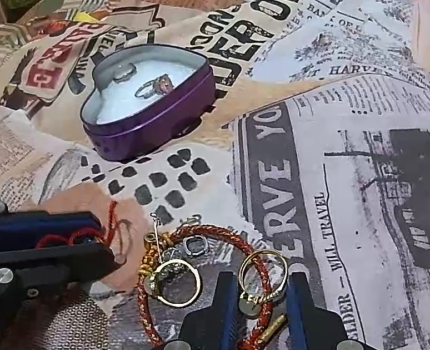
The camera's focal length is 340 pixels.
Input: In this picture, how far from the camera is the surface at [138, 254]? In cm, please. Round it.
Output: 14 cm
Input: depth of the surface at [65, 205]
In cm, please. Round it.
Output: 17 cm
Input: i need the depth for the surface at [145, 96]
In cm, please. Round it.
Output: 24 cm
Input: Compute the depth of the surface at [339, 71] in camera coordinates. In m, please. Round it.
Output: 0.23 m
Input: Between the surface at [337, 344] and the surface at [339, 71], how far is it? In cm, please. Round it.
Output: 20 cm
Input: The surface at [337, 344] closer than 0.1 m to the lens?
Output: yes
